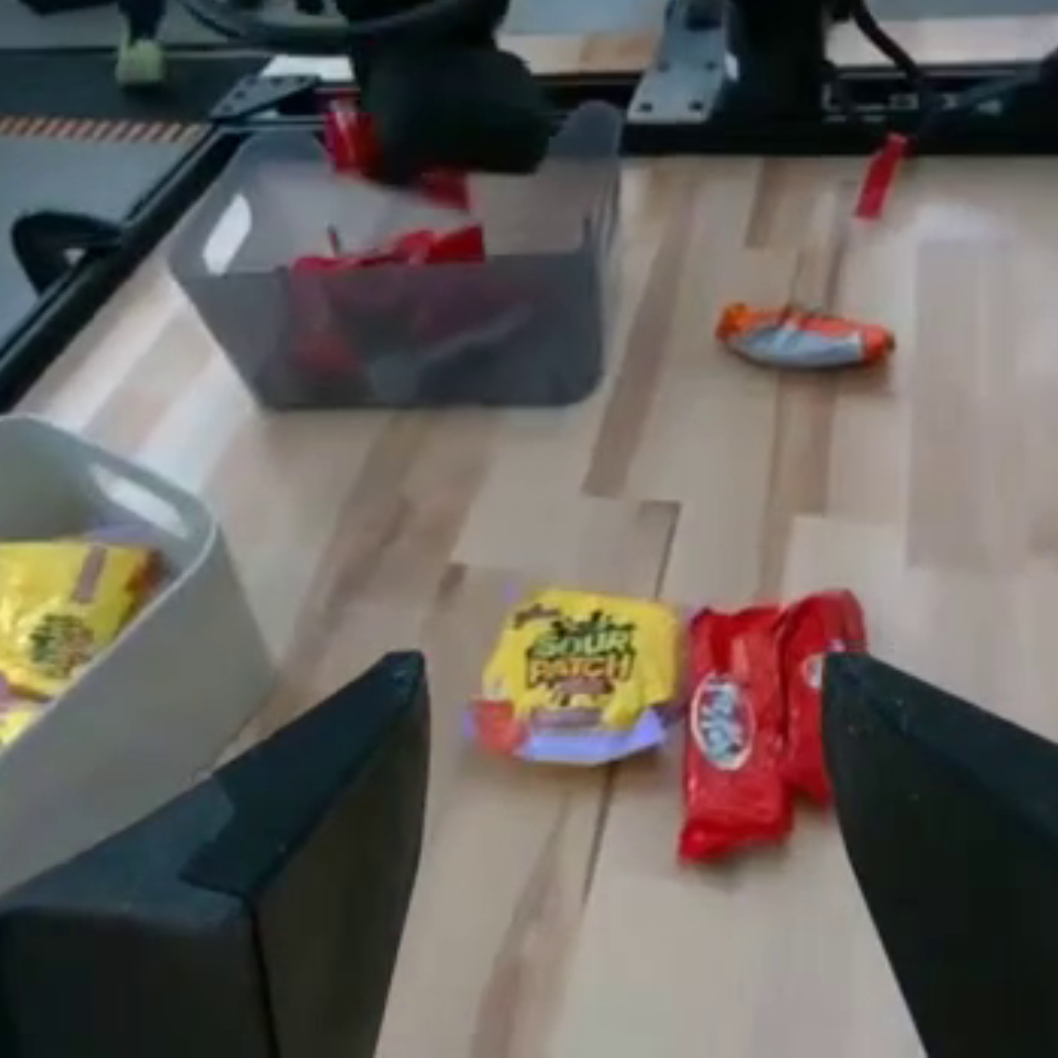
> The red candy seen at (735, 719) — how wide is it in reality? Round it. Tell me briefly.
The estimated width of the red candy seen at (735, 719) is 0.03 metres.
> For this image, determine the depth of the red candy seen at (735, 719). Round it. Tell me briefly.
From the lens, the red candy seen at (735, 719) is about 0.32 metres away.
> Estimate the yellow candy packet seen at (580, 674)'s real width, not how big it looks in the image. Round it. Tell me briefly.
The yellow candy packet seen at (580, 674) is approximately 0.07 metres in width.
